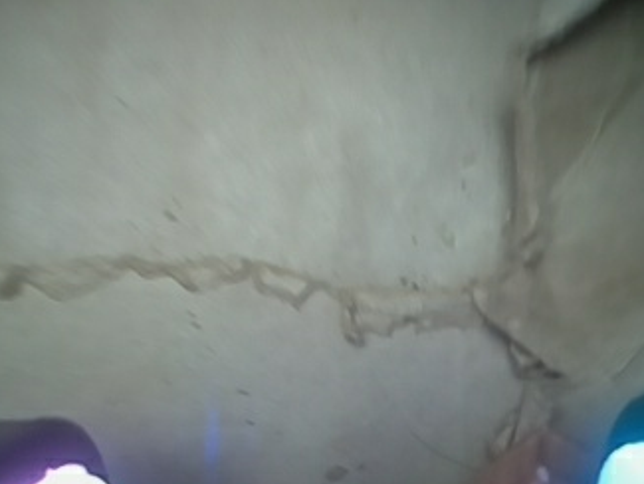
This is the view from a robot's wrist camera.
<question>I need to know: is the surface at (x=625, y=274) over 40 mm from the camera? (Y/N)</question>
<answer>Y.</answer>
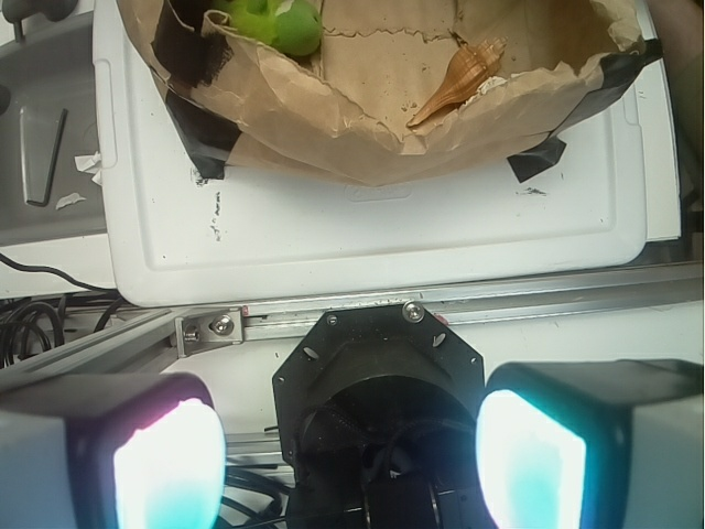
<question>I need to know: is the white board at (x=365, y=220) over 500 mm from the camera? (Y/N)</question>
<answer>N.</answer>
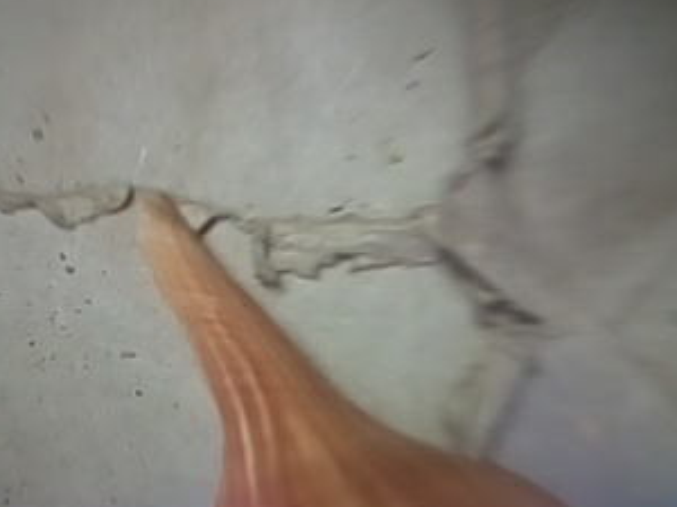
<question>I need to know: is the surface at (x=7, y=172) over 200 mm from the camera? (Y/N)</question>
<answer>N.</answer>
